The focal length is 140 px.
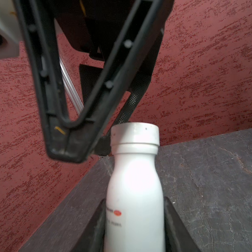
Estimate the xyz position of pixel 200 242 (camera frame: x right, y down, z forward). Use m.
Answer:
(0.129, 0.187, 0.237)

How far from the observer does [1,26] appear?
95 mm

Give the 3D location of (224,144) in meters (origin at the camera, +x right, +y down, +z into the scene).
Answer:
(0.311, 0.053, 0.430)

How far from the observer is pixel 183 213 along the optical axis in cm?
29.5

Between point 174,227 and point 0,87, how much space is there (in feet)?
2.11

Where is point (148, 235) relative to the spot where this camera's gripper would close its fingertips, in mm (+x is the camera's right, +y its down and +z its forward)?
(6, -1, -26)

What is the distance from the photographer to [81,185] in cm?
60.2

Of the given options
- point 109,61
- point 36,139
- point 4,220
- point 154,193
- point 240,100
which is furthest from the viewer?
point 36,139

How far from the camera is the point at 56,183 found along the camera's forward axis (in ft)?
1.92

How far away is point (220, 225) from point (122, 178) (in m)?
0.28

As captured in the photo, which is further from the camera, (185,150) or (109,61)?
(185,150)

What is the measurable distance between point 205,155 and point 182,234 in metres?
0.42

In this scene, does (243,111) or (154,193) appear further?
(243,111)

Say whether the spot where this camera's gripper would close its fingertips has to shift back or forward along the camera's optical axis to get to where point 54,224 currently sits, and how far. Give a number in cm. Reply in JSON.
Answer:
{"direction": "forward", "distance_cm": 36.1}

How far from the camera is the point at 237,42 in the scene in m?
0.43

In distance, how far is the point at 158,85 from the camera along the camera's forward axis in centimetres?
57.4

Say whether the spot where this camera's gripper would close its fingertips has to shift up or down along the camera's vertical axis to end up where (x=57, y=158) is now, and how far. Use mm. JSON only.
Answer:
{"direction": "up", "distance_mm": 38}

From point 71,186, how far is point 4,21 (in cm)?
64.0

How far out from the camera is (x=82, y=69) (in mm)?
131

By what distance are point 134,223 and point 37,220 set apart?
0.59 meters

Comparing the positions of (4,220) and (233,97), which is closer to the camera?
(4,220)

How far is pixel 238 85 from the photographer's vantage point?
1.533ft

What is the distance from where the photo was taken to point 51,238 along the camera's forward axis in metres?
0.41

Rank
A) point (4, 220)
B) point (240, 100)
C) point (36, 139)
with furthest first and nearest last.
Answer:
point (36, 139) > point (240, 100) > point (4, 220)

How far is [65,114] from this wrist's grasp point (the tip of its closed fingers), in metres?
0.07

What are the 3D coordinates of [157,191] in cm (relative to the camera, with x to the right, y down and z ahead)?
(1.7, 3.3, 7.7)

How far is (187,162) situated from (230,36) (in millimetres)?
399
